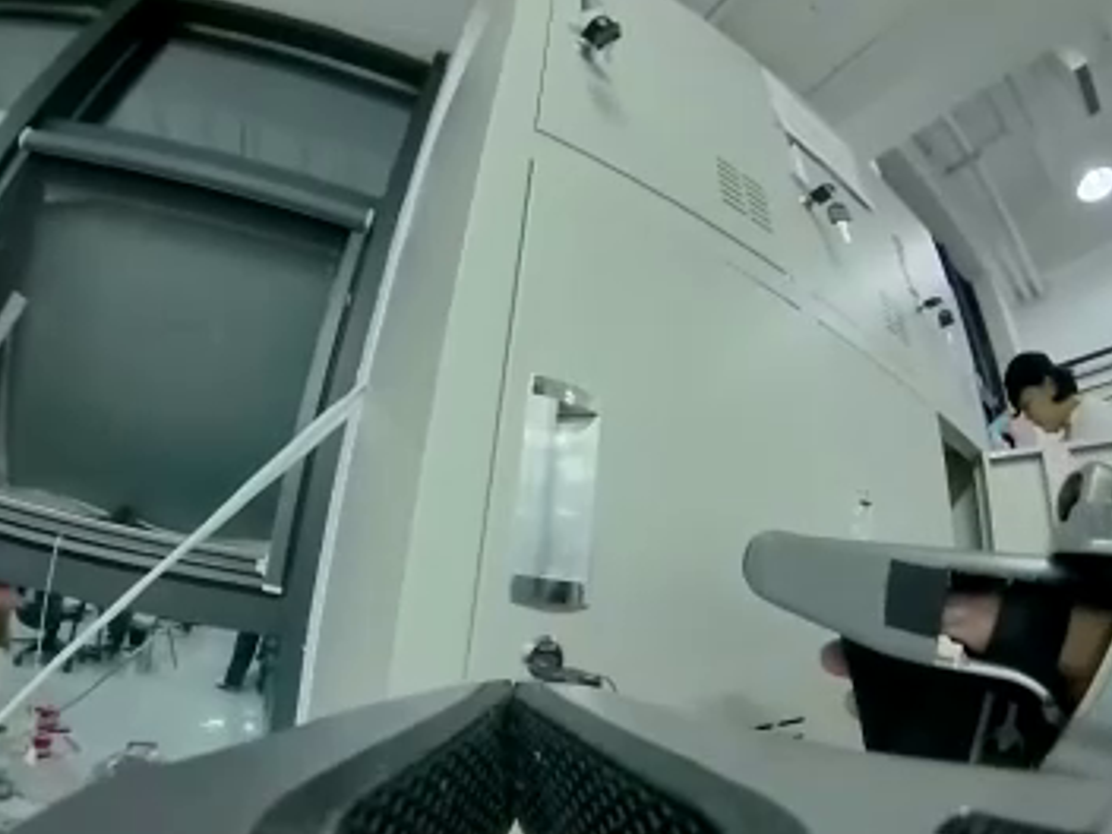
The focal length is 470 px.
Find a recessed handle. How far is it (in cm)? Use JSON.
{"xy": [560, 497], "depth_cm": 21.9}
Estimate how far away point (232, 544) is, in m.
0.77
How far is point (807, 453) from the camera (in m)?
0.32
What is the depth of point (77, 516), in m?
0.67
